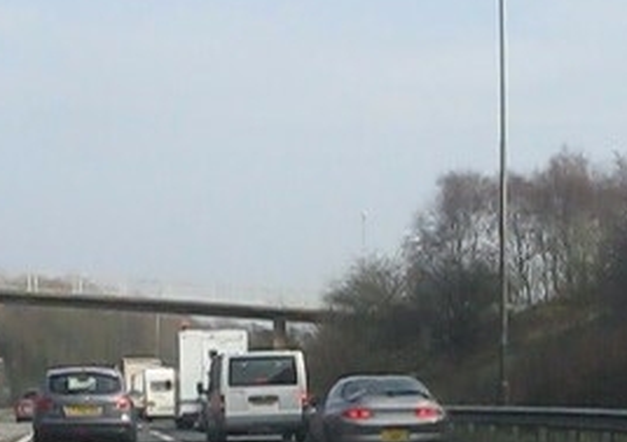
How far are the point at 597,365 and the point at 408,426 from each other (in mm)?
35188

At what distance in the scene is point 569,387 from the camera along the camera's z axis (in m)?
62.0

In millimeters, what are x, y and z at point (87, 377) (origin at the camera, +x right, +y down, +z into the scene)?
(-4077, 2830, 36393)

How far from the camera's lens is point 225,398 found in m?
46.1

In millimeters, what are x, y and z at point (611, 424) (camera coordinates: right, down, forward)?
(4349, 2964, 29258)

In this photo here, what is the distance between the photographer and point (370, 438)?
1163 inches

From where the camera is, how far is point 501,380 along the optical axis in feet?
124

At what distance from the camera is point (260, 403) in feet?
151

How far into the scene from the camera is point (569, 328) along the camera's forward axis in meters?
73.1

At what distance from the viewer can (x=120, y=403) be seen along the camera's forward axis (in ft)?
118

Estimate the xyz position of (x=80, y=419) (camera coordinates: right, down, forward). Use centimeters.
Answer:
(-411, 351, 3558)

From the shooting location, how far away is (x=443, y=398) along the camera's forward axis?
2748 inches

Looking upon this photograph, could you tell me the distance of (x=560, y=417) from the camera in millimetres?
31962
